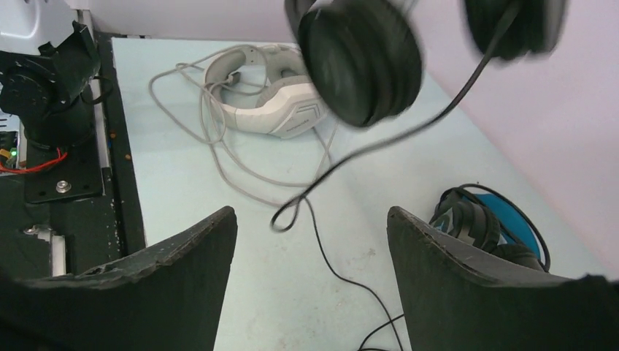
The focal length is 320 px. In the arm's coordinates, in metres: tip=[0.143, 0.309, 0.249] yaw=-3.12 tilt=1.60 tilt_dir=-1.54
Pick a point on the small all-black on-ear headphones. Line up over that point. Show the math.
Small all-black on-ear headphones: at (353, 33)
Spot straight below the gripper: (247, 341)
Gap right in the picture ≈ 0.003 m
Gap up in the picture ≈ 0.059 m
Picture right, in the arm's axes = (cos(yaw), sin(yaw)) = (cos(-3.12), sin(-3.12)) = (-1.000, -0.022)
Picture up, in the arm's axes = (-sin(yaw), cos(yaw)) = (0.022, -1.000)
Move = gap right * picture right + gap up * picture up = 0.003 * (-1.000, -0.022) + 0.059 * (0.022, -1.000) = (-0.002, -0.059) m
Goal = tip + move = (0.143, 0.309) + (-0.002, -0.059) = (0.141, 0.250) m
Length of the move = sqrt((-0.002)^2 + (-0.059)^2) = 0.059 m
Lined up already (within 0.02 m)? 0.059 >= 0.02, so no
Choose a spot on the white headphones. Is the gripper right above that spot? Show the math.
White headphones: at (289, 111)
Spot straight below the gripper: (247, 341)
Gap right in the picture ≈ 0.012 m
Gap up in the picture ≈ 0.285 m
Picture right, in the arm's axes = (cos(yaw), sin(yaw)) = (cos(-3.12), sin(-3.12)) = (-1.000, -0.022)
Picture up, in the arm's axes = (-sin(yaw), cos(yaw)) = (0.022, -1.000)
Move = gap right * picture right + gap up * picture up = 0.012 * (-1.000, -0.022) + 0.285 * (0.022, -1.000) = (-0.006, -0.285) m
Goal = tip + move = (0.143, 0.309) + (-0.006, -0.285) = (0.137, 0.024) m
Length of the move = sqrt((-0.006)^2 + (-0.285)^2) = 0.285 m
Lined up (within 0.02 m)? 0.285 >= 0.02, so no
